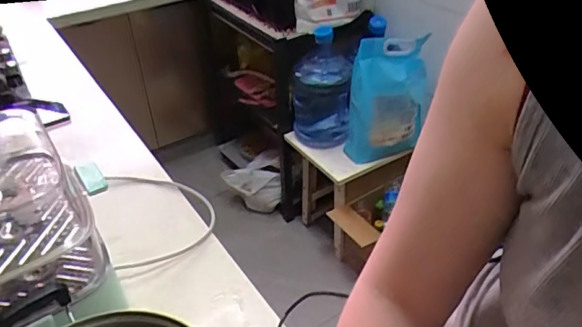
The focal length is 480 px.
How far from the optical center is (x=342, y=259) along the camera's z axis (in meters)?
1.79

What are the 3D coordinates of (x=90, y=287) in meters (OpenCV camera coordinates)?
(-0.247, 0.152, 0.588)

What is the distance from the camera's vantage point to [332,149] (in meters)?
1.59

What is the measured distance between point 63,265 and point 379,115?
1086mm

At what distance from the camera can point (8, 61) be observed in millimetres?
1265

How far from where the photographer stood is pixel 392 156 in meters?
1.59

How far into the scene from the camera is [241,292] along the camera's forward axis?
0.74 m

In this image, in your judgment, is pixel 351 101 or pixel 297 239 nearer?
pixel 351 101

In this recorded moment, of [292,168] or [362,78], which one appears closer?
[362,78]

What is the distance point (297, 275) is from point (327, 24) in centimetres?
93.6

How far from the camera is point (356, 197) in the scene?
1.64 meters

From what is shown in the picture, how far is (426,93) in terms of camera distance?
147.2cm

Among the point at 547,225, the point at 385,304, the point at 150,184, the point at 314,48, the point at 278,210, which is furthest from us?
the point at 278,210

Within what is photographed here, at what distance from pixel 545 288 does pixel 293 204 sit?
1.68 metres

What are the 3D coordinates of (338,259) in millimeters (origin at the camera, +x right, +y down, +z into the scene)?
(181, 360, 1798)

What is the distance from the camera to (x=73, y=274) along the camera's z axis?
0.60 meters

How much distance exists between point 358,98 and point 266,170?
66.4 cm

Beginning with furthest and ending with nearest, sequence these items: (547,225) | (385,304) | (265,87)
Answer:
1. (265,87)
2. (385,304)
3. (547,225)

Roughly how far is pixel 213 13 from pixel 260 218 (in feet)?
2.84

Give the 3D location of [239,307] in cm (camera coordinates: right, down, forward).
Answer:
(-7.8, 21.6, 71.7)

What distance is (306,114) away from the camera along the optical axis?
1.56 metres

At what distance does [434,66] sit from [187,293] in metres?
1.06

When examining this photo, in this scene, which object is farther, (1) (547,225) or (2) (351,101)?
(2) (351,101)
